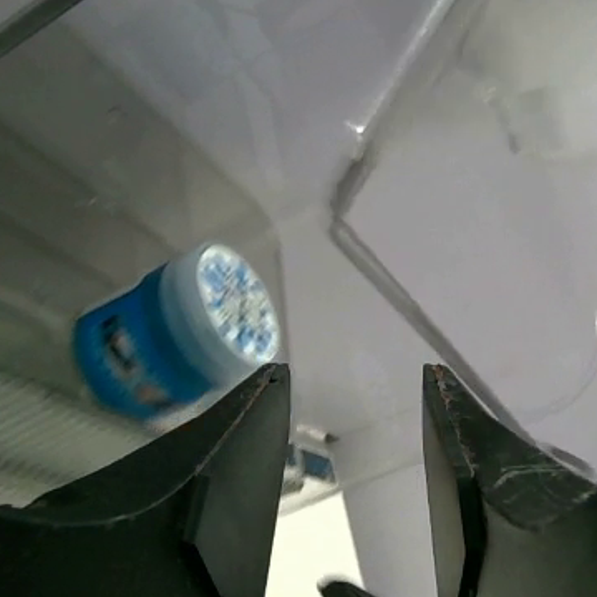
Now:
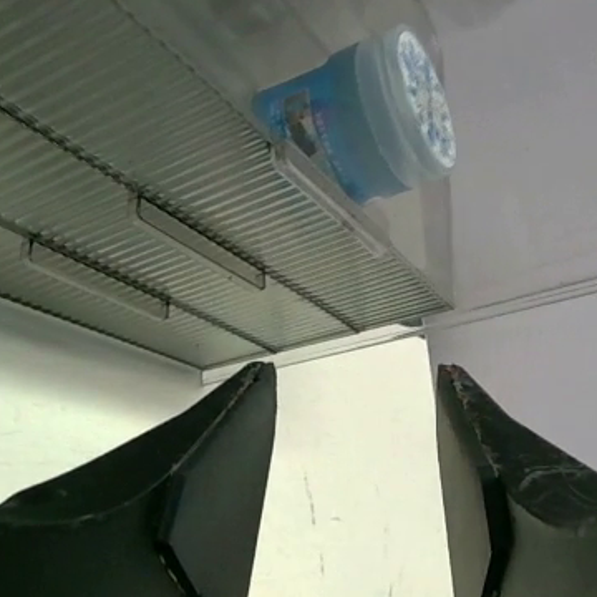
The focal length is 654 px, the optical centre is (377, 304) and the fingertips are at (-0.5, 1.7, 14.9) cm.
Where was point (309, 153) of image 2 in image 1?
[122, 375]
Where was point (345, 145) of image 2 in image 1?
[158, 360]
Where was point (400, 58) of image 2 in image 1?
[201, 278]
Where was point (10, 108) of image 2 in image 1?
out of view
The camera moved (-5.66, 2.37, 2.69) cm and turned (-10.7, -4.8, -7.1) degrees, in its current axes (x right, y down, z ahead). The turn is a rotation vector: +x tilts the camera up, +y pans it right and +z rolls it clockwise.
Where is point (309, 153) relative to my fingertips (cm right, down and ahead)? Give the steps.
Same point in image 1: (122, 375)
Lens distortion: small
With the camera's turn undone = (122, 375) rotated by (10.7, 4.8, 7.1) degrees = (184, 225)
Shift in x = 184 − 309 = -125 px
Pixels from centre = 184 − 377 = -193 px
Depth = (focal length × move right − pixels from centre × move ahead) / shift = (654 × (-5.66) − (-193) × 2.69) / (-125) = (-3701.64 − (-519.17)) / (-125) = -3182.47 / (-125) = 25.5 cm
Right of the camera = (x − centre x) × depth / focal length = (309 − 377) × 25.5 / 654 = -2.7 cm
Down from the camera = (y − centre y) × depth / focal length = (153 − 304) × 25.5 / 654 = -5.9 cm
Offset = (right, down, depth) − fingertips = (-2.7, -5.9, 25.5) − (-0.5, 1.7, 14.9) = (-2.2, -7.6, 10.6) cm
Between the fingers? no
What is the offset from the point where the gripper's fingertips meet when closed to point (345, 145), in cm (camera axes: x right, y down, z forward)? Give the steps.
Same point in image 1: (158, 360)
Lens distortion: small
With the camera's turn undone = (158, 360) rotated by (10.7, 4.8, 7.1) degrees = (219, 214)
Shift in x = 219 − 345 = -126 px
Pixels from centre = 219 − 377 = -158 px
Depth = (focal length × move right − pixels from centre × move ahead) / shift = (654 × (-5.66) − (-158) × 2.69) / (-126) = (-3701.64 − (-425.02)) / (-126) = -3276.62 / (-126) = 26.0 cm
Right of the camera = (x − centre x) × depth / focal length = (345 − 377) × 26.0 / 654 = -1.3 cm
Down from the camera = (y − centre y) × depth / focal length = (145 − 304) × 26.0 / 654 = -6.3 cm
Offset = (right, down, depth) − fingertips = (-1.3, -6.3, 26.0) − (-0.5, 1.7, 14.9) = (-0.8, -8.0, 11.1) cm
Between the fingers? no
